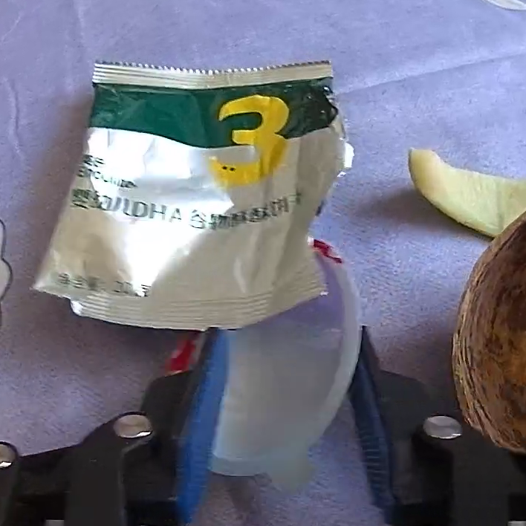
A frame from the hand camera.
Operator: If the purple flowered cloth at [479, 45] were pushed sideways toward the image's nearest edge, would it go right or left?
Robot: right
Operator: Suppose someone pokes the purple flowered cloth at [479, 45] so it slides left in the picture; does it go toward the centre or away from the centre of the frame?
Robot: toward the centre
